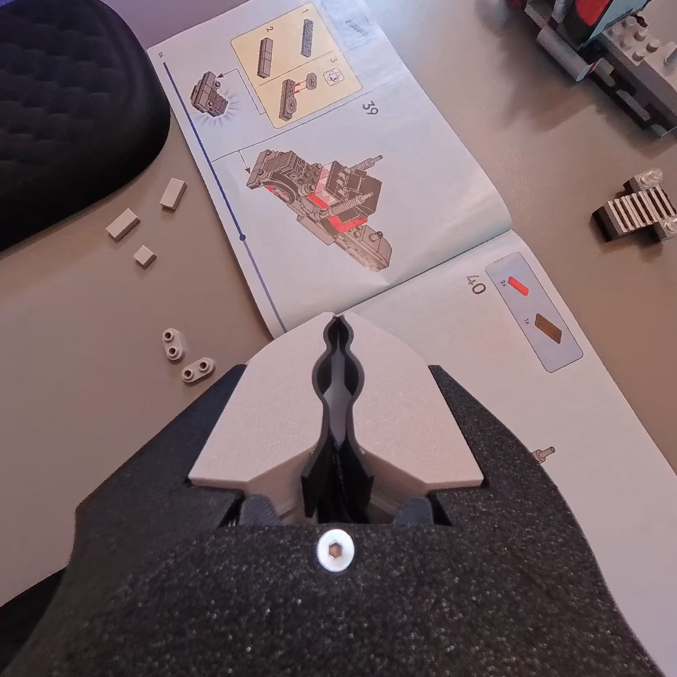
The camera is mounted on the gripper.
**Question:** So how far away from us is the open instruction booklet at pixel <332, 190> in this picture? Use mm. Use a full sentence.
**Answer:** The open instruction booklet at pixel <332, 190> lies at roughly 159 mm from the camera.

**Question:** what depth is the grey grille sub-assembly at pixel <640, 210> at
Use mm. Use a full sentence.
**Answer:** Along the camera's viewing axis, the grey grille sub-assembly at pixel <640, 210> is 137 mm out.

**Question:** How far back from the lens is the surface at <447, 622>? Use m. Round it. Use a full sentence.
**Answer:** The range from the camera to the surface at <447, 622> is 0.04 m.

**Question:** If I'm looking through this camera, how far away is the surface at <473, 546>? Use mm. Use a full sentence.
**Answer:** The distance between the lens and the surface at <473, 546> is 51 mm.

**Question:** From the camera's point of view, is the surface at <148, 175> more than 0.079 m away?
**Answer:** yes

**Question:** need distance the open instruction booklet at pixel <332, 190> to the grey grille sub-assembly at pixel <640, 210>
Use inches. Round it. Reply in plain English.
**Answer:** Straight-line distance, the open instruction booklet at pixel <332, 190> to the grey grille sub-assembly at pixel <640, 210>: 6 in.

